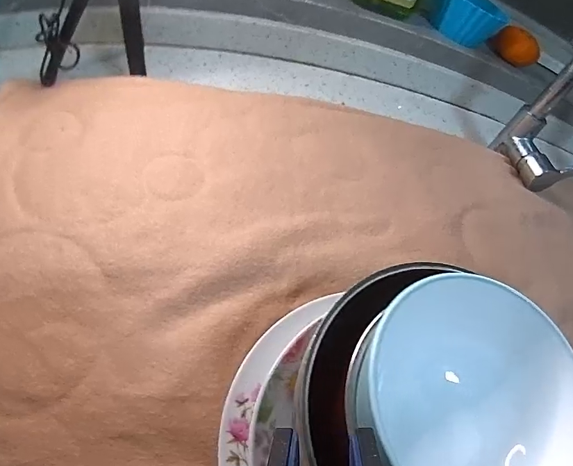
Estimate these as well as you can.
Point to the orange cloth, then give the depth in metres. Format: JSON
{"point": [124, 286], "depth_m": 0.25}
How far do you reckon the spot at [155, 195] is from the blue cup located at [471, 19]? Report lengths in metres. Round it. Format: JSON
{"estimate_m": 0.46}
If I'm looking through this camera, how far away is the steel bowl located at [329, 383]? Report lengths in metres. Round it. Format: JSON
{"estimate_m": 0.14}
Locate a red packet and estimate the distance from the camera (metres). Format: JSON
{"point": null, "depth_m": null}
